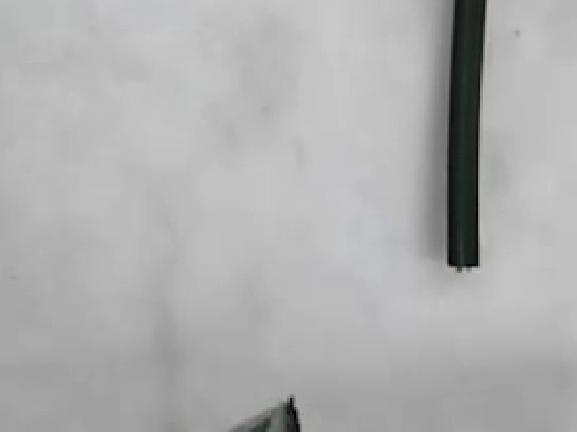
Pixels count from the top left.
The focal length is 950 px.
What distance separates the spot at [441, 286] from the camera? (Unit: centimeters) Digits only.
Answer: 12.8
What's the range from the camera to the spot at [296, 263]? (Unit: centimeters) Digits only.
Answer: 13.1
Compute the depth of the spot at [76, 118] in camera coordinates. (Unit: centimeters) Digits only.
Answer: 13.4
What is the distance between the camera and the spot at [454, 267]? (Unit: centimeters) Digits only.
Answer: 12.6
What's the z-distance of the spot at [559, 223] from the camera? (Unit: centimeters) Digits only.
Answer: 12.5
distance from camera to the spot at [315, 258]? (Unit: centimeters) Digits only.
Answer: 13.1
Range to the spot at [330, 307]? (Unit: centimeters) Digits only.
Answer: 13.1
